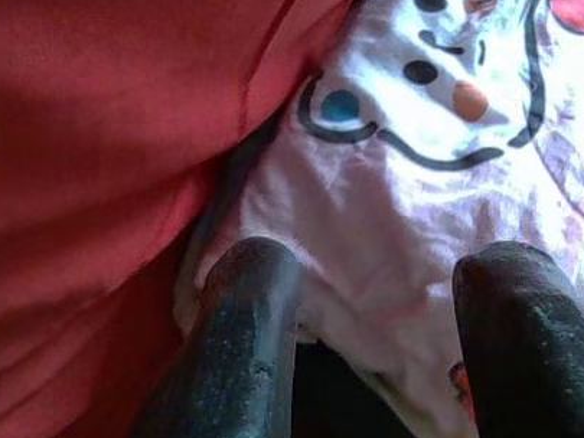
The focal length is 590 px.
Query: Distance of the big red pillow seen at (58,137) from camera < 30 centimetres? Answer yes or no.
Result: yes
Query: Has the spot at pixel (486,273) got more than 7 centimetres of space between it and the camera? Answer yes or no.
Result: yes
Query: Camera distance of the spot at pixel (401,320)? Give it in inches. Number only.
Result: 14.2
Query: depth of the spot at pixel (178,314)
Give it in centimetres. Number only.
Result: 48.1
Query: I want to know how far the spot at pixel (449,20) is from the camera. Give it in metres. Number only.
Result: 0.412
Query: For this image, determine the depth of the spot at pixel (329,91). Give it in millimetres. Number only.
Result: 401
